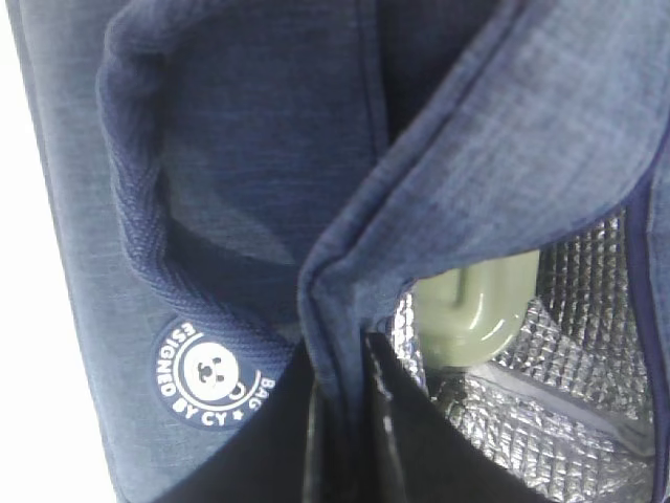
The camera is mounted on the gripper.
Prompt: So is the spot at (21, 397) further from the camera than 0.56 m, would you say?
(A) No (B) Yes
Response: A

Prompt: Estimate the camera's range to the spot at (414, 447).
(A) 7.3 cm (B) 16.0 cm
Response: A

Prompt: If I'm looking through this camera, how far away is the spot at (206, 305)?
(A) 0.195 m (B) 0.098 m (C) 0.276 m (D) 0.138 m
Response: D

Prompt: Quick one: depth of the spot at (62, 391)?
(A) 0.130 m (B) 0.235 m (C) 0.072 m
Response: B

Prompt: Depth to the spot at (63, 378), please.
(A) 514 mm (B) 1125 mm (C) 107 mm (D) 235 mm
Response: D

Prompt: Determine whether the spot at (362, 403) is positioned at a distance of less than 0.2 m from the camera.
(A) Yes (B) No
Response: A

